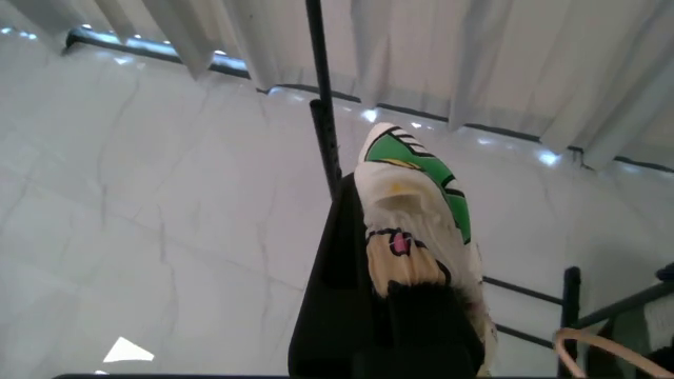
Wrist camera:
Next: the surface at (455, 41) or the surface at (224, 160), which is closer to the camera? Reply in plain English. It looks like the surface at (455, 41) is nearer.
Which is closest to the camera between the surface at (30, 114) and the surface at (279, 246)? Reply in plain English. Going with the surface at (279, 246).
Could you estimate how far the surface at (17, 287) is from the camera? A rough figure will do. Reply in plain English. 126cm from the camera.
